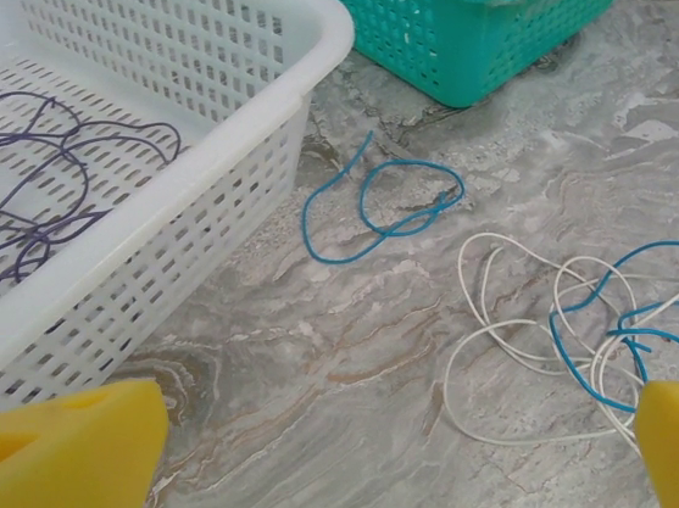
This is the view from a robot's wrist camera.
(1) Which way should the white basket at pixel <138, 27> slide to reach the nearer side edge of the photo, left or right?
(A) right
(B) left
Solution: (B) left
(2) To slide the teal basket at pixel <455, 32> toward the centre of the photo, which side of it should I push, left or right?
(A) left
(B) right
Solution: (B) right
